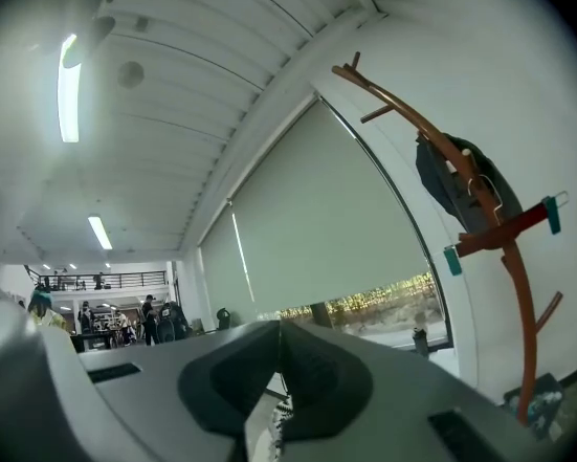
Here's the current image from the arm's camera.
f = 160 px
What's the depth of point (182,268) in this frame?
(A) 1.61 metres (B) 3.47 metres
B

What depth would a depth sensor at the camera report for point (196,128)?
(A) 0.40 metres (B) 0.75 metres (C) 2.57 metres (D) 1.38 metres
D

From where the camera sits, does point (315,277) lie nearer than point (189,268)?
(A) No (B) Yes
B

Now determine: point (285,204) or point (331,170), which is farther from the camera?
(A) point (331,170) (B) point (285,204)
B

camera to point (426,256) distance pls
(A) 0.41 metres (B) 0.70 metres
B

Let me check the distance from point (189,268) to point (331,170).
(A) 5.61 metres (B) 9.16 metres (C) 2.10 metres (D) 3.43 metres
D

